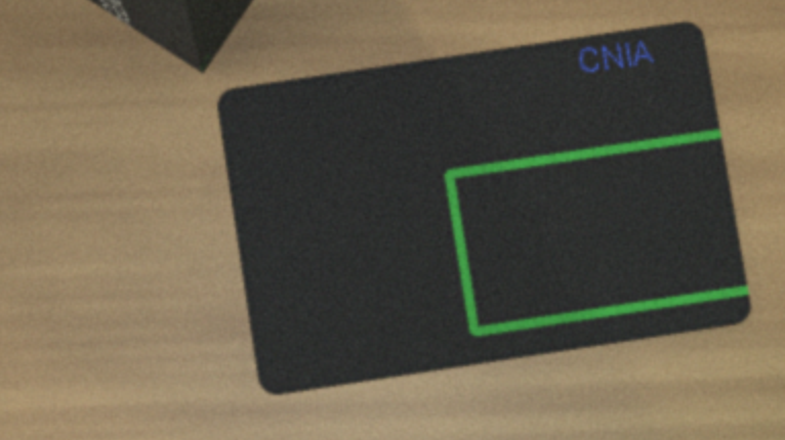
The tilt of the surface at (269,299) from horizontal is 0 degrees.
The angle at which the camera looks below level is 82 degrees.
